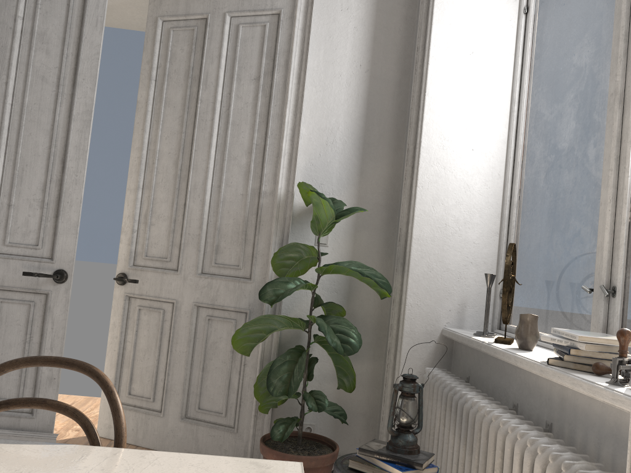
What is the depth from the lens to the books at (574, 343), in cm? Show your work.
Edge pixels: (540, 337), (618, 350)
True span parallel to the image plane ≈ 25.5 cm
Apparent span = sqrt((618 - 540)^2 + (350 - 337)^2) = 79 px
Focal length ≈ 550 px
Depth = focal length * true span / apparent span = 550 * 25.5 / 79 = 177.5 cm
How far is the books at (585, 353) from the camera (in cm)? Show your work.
Edge pixels: (553, 346), (616, 355)
True span parallel to the image plane ≈ 20.8 cm
Apparent span = sqrt((616 - 553)^2 + (355 - 346)^2) = 64 px
Depth = focal length * true span / apparent span = 550 * 20.8 / 64 = 178.8 cm
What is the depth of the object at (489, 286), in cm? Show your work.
Edge pixels: (487, 273), (483, 336)
True span parallel to the image plane ≈ 30.6 cm
Apparent span = sqrt((487 - 483)^2 + (336 - 273)^2) = 63 px
Depth = focal length * true span / apparent span = 550 * 30.6 / 63 = 267.1 cm
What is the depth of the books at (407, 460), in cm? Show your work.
Edge pixels: (360, 446), (430, 463)
True span parallel to the image plane ≈ 24.0 cm
Apparent span = sqrt((430 - 360)^2 + (463 - 446)^2) = 72 px
Depth = focal length * true span / apparent span = 550 * 24.0 / 72 = 183.3 cm
